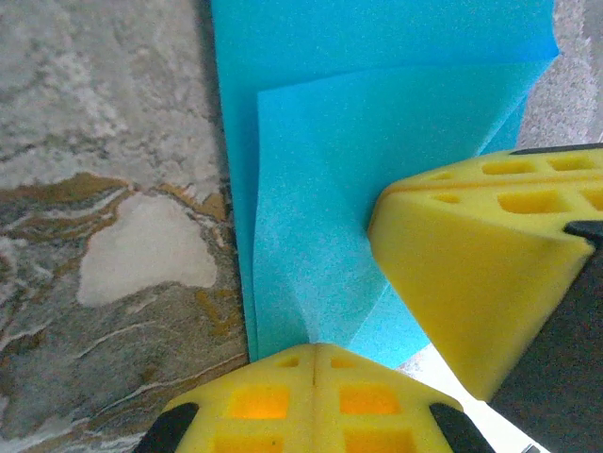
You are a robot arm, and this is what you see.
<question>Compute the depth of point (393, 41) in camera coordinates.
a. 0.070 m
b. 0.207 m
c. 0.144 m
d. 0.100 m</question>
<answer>a</answer>
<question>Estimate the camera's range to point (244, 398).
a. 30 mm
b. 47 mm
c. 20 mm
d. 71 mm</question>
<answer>d</answer>
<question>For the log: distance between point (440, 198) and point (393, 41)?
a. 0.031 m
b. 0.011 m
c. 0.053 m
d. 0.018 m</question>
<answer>a</answer>
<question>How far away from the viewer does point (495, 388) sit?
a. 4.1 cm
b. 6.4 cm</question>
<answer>b</answer>
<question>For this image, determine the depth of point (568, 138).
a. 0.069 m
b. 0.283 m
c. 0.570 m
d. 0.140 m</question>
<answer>d</answer>
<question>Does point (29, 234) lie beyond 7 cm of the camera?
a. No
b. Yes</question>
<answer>a</answer>
